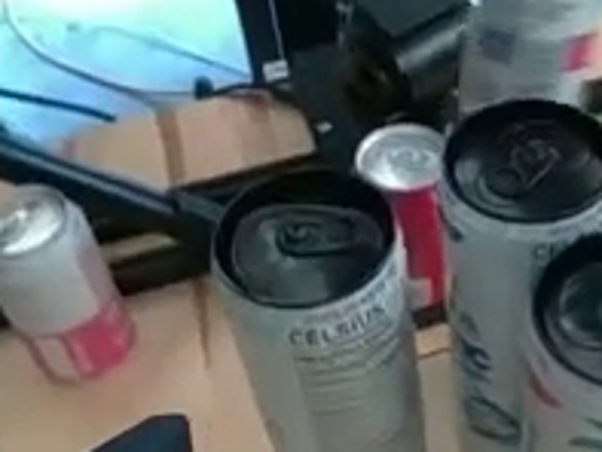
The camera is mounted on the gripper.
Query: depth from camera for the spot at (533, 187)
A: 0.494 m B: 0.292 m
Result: B: 0.292 m
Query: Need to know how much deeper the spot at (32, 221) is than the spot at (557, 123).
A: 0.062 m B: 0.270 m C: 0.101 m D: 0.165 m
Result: B: 0.270 m
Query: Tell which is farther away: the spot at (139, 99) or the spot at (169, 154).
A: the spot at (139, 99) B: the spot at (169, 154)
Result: A: the spot at (139, 99)
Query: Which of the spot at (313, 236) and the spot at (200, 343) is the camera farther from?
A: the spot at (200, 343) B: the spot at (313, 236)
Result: A: the spot at (200, 343)
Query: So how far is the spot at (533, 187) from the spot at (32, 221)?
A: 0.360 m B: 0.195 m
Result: A: 0.360 m
